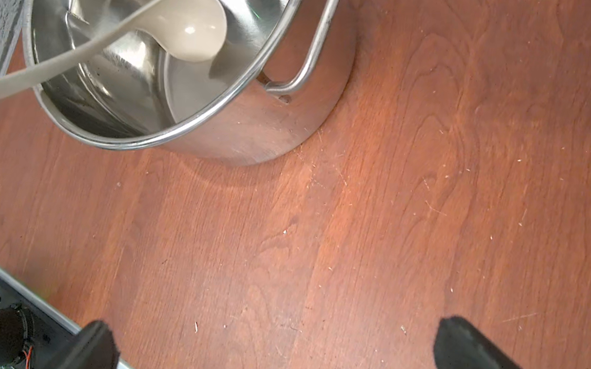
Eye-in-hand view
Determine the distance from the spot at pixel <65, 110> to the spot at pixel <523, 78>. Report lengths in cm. 37.6
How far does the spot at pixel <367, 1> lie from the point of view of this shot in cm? 34.8
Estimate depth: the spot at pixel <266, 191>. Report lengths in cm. 37.1
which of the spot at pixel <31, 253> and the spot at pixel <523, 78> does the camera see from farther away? spot at pixel <31, 253>
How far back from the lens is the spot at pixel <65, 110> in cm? 26.3
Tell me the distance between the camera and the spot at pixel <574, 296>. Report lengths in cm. 28.6
